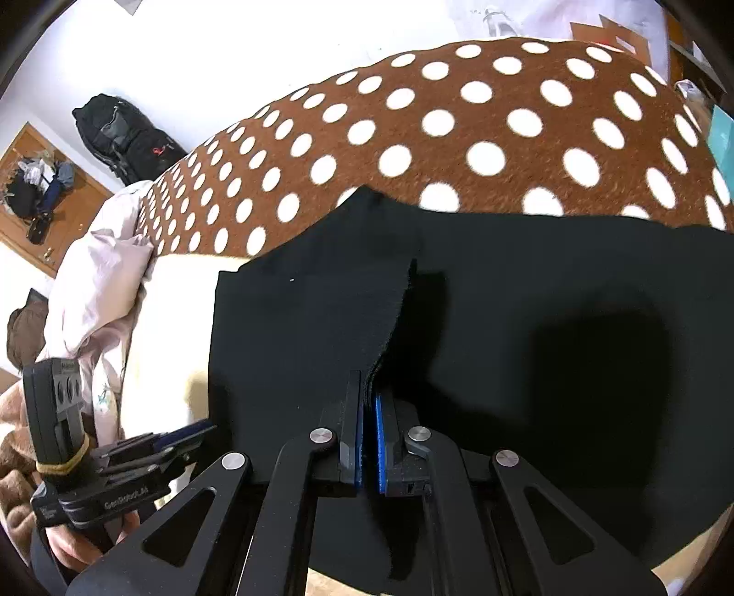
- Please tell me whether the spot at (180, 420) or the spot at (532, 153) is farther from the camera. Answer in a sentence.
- From the camera's viewpoint, the farther of the spot at (180, 420) and the spot at (532, 153) is the spot at (180, 420).
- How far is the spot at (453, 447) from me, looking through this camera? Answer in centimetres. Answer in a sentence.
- The depth of the spot at (453, 447) is 6.9 cm.
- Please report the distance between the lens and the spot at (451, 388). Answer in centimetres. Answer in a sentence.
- The spot at (451, 388) lies at roughly 12.3 cm from the camera.
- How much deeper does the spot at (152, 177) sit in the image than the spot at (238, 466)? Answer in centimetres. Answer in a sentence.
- The spot at (152, 177) sits deeper in the scene than the spot at (238, 466), by 97.6 cm.
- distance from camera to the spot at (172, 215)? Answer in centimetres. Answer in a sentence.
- Measured from the camera, the spot at (172, 215) is 35.4 cm away.
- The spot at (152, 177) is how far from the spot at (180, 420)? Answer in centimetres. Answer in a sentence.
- From the spot at (180, 420) to the spot at (152, 177) it is 145.6 cm.
